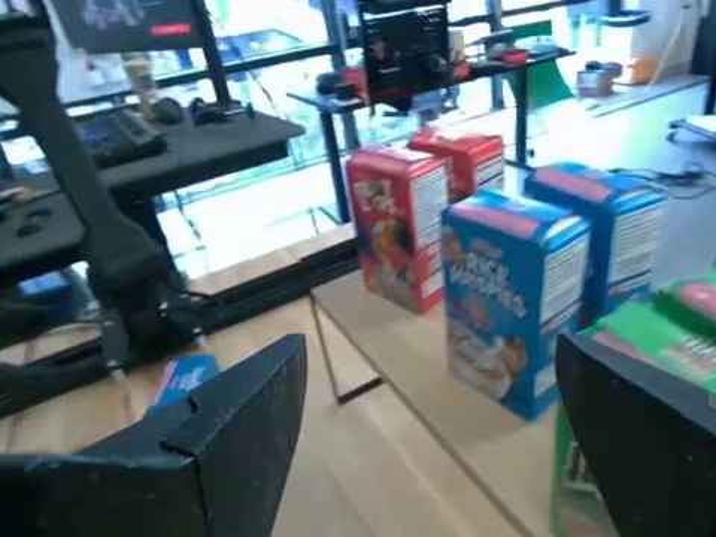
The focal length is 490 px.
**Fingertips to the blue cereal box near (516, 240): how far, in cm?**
14.9 cm

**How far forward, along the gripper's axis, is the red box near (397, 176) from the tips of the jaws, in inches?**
10.0 in

